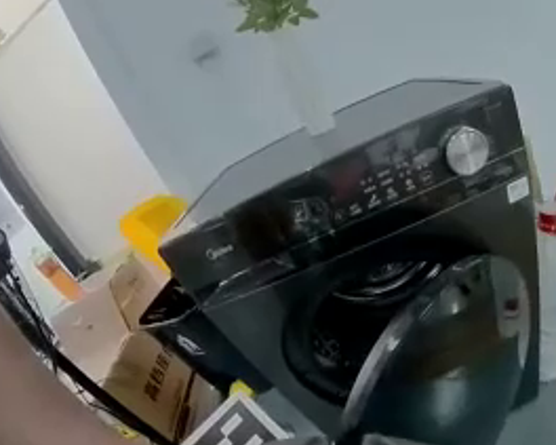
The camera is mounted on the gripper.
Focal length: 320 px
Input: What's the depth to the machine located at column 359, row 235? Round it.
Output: Looks like 45 cm.
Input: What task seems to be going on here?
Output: Possibly loading or unloading laundry
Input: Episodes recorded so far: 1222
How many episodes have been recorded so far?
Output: So far, 1222 episodes have been recorded.
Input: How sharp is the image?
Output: Somewhat blurry and low resolution
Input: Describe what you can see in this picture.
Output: A tilted view shows a dark front-loading washing machine with its round door open, a vase with green leaves on top, and cardboard boxes and a yellow object to its left.
